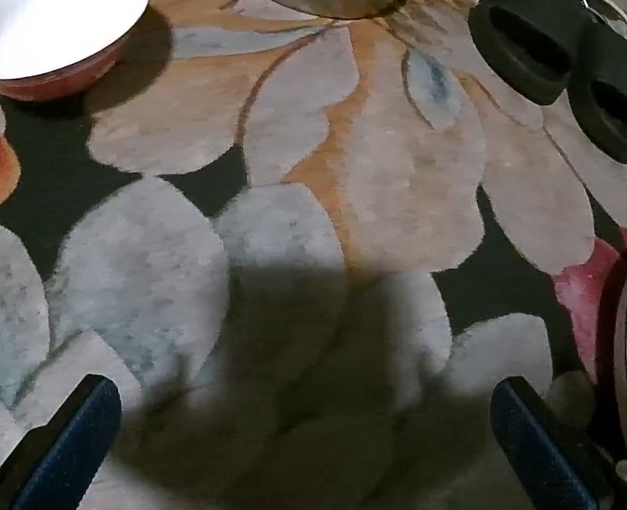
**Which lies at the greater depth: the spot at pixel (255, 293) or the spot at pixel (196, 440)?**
The spot at pixel (255, 293).

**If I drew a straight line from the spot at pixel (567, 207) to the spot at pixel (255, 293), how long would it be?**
Around 22.8 cm.

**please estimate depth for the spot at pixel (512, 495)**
Around 19.6 cm.

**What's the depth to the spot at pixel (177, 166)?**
Around 21.2 cm.

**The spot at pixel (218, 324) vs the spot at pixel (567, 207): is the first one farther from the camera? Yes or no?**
No.

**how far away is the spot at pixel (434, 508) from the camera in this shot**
Around 18.5 cm.

